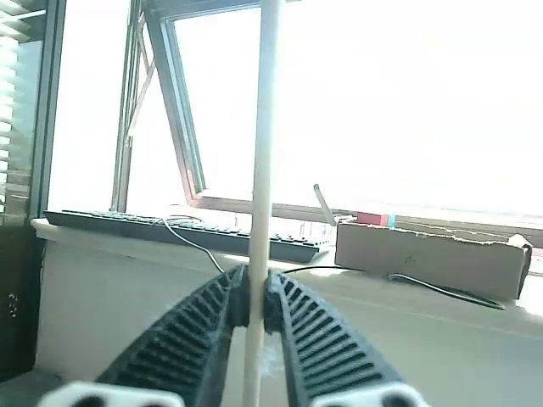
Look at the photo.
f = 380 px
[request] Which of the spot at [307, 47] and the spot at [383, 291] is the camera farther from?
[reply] The spot at [307, 47]
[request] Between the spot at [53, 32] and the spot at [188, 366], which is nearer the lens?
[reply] The spot at [188, 366]
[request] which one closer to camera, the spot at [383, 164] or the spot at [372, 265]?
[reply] The spot at [372, 265]
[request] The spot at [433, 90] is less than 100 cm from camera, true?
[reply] Yes
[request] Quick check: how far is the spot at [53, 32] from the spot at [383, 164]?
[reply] About 61.4 cm
